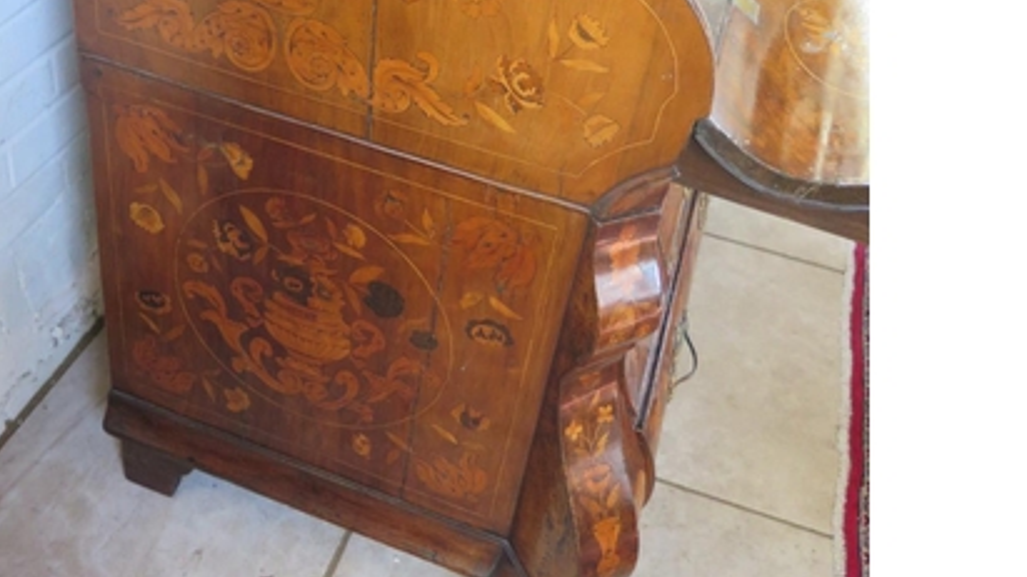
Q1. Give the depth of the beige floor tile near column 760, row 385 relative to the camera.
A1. 211 cm

